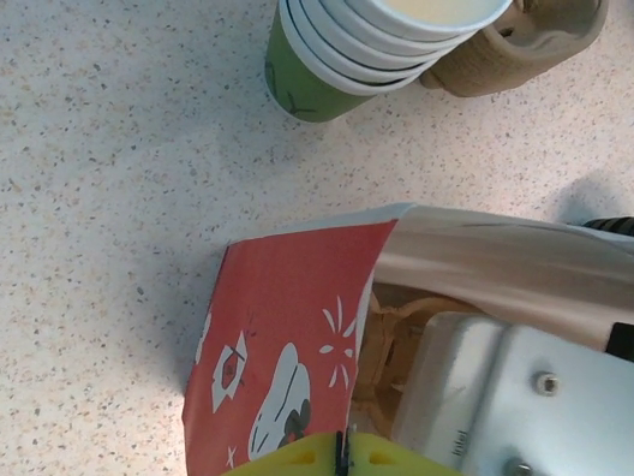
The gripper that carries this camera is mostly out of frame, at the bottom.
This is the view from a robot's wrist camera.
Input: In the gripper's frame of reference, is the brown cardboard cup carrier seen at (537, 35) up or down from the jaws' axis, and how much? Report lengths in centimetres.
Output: Move the gripper 8 centimetres up.
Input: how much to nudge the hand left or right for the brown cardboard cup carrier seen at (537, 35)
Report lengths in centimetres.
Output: From here, 12 centimetres right.
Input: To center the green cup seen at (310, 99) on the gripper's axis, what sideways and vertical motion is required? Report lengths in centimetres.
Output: It's 2 centimetres left and 5 centimetres up in the gripper's frame.
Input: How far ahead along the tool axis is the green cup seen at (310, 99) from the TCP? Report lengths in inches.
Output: It's 9 inches.
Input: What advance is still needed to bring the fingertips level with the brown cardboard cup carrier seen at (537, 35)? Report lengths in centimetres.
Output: It's 26 centimetres.
